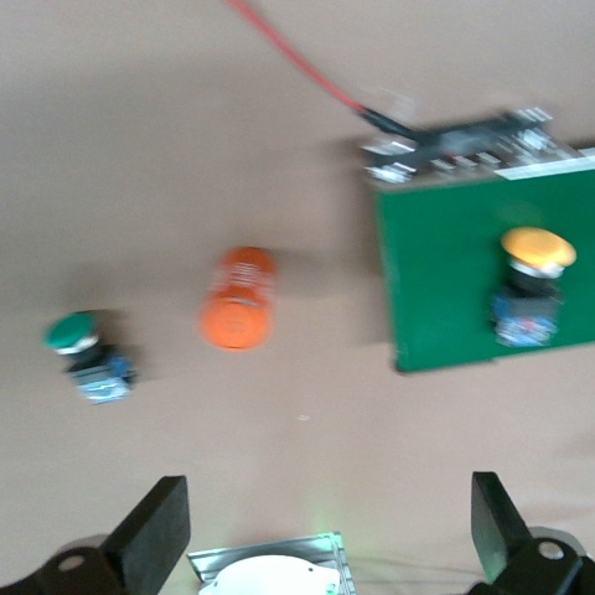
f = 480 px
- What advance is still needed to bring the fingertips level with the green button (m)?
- 0.225 metres
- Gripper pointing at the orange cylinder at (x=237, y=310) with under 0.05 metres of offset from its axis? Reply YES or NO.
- NO
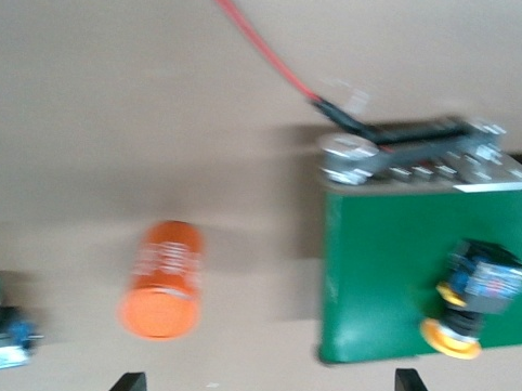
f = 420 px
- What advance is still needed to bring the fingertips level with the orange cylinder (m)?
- 0.097 metres
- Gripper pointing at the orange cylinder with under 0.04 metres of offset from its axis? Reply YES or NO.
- NO
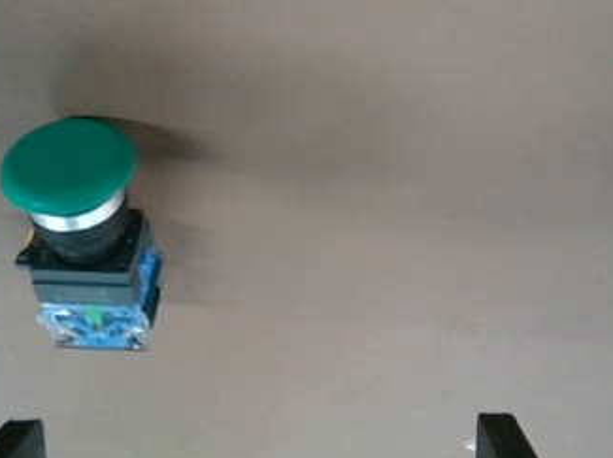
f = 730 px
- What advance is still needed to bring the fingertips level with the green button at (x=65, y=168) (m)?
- 0.050 metres
